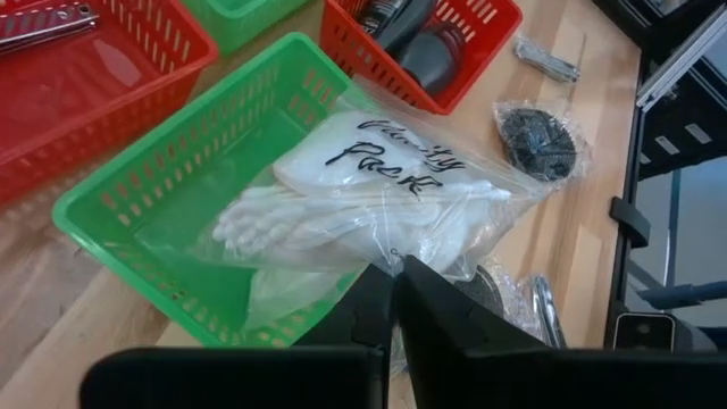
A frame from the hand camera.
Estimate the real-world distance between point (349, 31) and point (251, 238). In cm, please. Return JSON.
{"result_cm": 17.7}

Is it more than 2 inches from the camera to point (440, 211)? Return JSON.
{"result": true}

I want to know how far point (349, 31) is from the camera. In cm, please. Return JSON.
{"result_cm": 23.5}

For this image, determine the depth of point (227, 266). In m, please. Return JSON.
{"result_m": 0.210}

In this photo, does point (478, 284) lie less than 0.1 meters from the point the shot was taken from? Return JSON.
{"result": false}

